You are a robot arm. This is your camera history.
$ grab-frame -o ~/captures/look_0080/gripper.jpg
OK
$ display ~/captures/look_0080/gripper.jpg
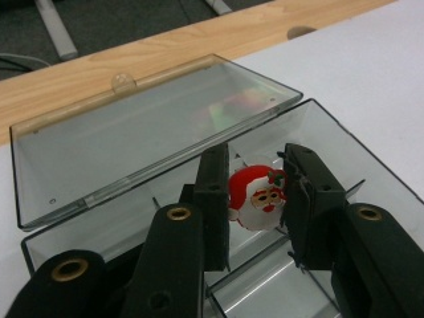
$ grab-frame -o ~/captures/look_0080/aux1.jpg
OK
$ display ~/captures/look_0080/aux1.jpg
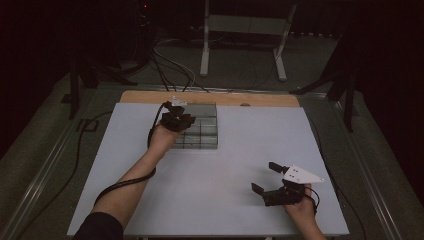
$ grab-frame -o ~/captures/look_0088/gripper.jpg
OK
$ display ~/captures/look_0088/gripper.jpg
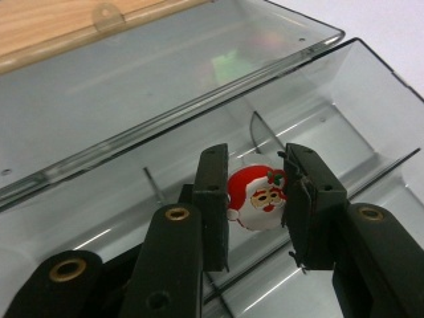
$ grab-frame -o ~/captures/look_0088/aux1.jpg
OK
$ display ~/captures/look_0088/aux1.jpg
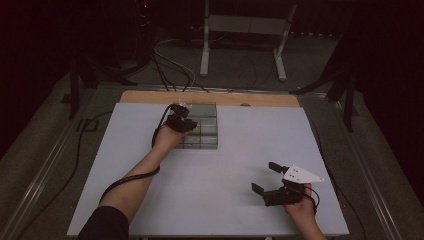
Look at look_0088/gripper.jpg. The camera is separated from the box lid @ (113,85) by 0.174 meters.
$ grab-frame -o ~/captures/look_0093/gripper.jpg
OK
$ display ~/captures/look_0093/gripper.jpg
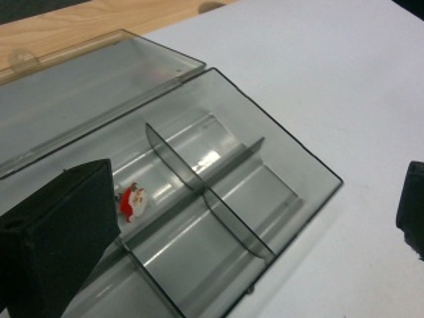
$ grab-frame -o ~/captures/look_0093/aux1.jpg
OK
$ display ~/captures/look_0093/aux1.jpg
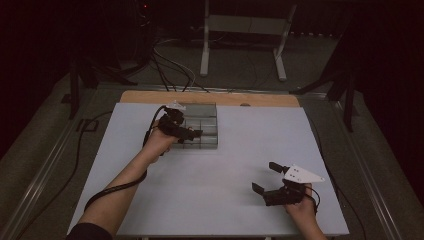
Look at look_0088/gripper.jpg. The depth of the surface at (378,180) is 0.150 meters.
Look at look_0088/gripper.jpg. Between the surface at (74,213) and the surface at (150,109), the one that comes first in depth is the surface at (74,213).
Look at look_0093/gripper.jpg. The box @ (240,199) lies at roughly 0.207 meters from the camera.
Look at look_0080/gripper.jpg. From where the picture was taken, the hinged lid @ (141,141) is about 0.219 meters away.
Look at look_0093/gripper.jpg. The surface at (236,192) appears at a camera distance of 0.209 meters.
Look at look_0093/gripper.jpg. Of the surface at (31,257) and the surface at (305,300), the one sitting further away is the surface at (305,300).
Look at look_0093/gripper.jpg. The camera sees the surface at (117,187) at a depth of 0.195 meters.
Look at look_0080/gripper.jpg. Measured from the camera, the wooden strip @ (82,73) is 0.286 meters away.
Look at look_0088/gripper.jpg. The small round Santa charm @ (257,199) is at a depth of 0.084 meters.
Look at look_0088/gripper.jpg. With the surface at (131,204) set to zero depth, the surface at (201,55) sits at 0.046 meters.
